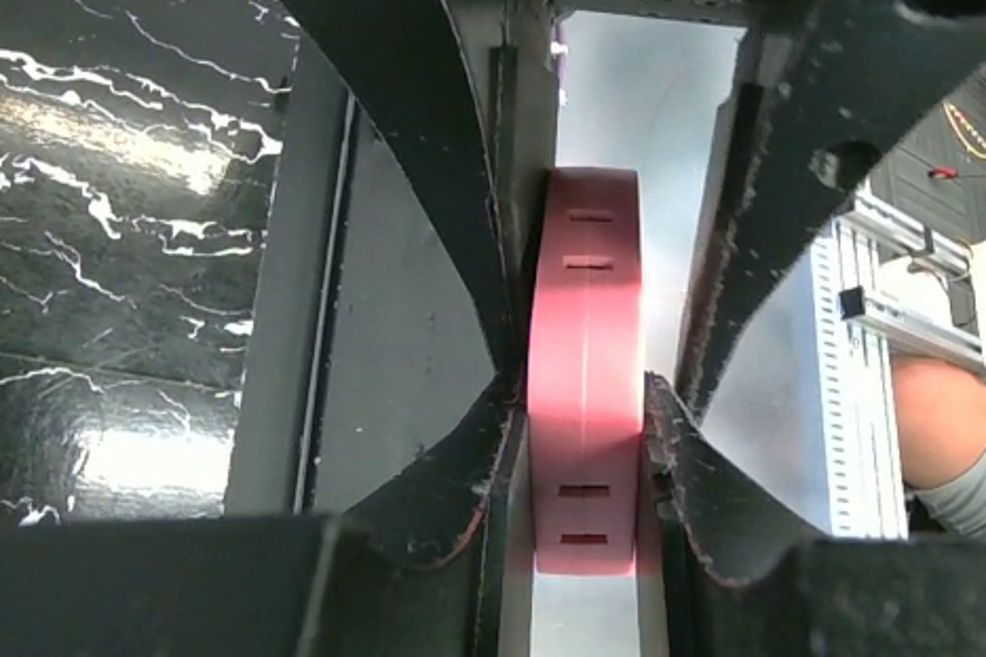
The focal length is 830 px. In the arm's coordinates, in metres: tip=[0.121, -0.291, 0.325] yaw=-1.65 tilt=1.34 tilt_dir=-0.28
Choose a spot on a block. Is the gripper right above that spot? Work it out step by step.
Block: at (588, 379)
Where the gripper would land: (587, 387)
Error right in the image ≈ -0.020 m
Error up in the image ≈ -0.008 m
Image right, in the arm's axes = (cos(yaw), sin(yaw)) = (cos(-1.65), sin(-1.65)) = (-0.079, -0.997)
Image up, in the arm's axes = (-sin(yaw), cos(yaw)) = (0.997, -0.079)
Move = error right · image right + error up · image up = -0.020 · (-0.079, -0.997) + (-0.008) · (0.997, -0.079) = (-0.006, 0.021) m
New position = tip + move = (0.121, -0.291) + (-0.006, 0.021) = (0.115, -0.270) m
Distance to move = √((-0.006)² + 0.021²) = 0.022 m
Lined up (within 0.02 m)? 0.022 ≥ 0.02, so no
